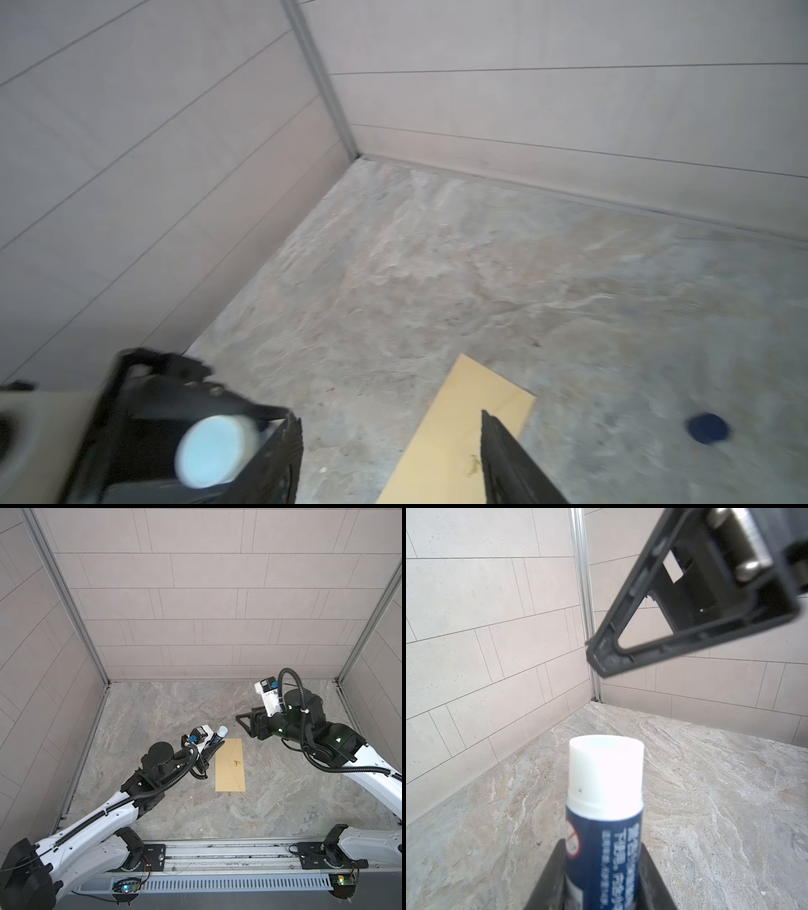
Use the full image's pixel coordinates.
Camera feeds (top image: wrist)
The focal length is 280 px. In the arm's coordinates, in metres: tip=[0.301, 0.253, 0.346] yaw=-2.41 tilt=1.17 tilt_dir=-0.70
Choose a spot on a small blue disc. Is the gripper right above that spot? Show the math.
Small blue disc: pixel (707, 428)
Going straight down, the gripper lands at: (471, 493)
Gap right in the image ≈ 0.250 m
Gap up in the image ≈ 0.045 m
Image right, in the arm's axes = (cos(yaw), sin(yaw)) = (cos(-2.41), sin(-2.41)) = (-0.744, -0.668)
Image up, in the arm's axes = (-sin(yaw), cos(yaw)) = (0.668, -0.744)
Move = gap right · image right + gap up · image up = 0.250 · (-0.744, -0.668) + 0.045 · (0.668, -0.744) = (-0.156, -0.200) m
Goal = tip + move = (0.301, 0.253) + (-0.156, -0.200) = (0.145, 0.053) m
Distance to move = √((-0.156)² + (-0.200)²) = 0.254 m
Lined up (within 0.02 m)? 0.254 ≥ 0.02, so no
